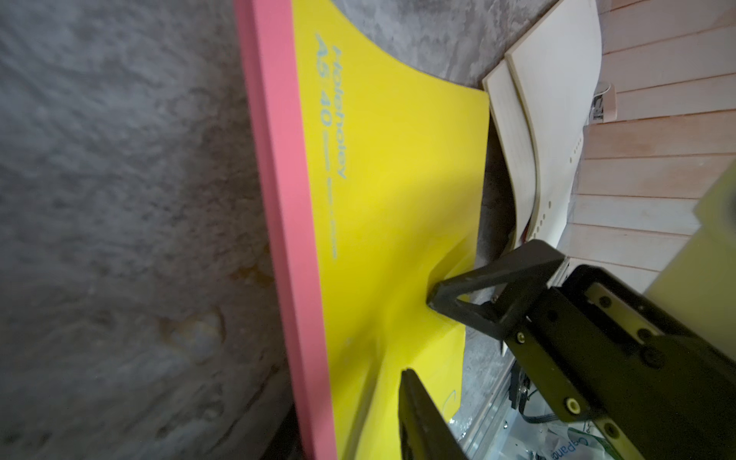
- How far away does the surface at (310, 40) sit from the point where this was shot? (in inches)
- 2.7 inches
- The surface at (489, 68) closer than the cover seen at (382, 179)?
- Nope
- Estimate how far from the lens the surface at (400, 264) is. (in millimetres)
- 114 millimetres
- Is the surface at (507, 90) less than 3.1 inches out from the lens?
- Nope
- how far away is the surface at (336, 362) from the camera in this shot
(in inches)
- 3.5 inches
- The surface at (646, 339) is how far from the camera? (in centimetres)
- 11.8 centimetres
